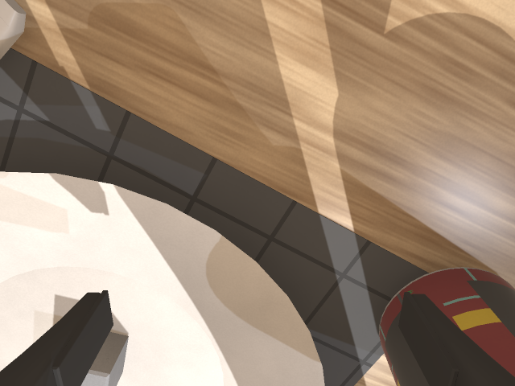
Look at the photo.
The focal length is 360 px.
The spot at (384, 51) lies roughly 4.1 inches from the fingertips.
The planar move that aligns the end effector with the spot at (450, 92) is 2.9 inches right and 2.6 inches up.
Aligning the TCP with the spot at (187, 295) requires a shift to the left.
For the fingertips to be even with the spot at (450, 92), the arm must advance 1.7 inches.
The spot at (187, 295) has a depth from the camera of 6.6 inches.
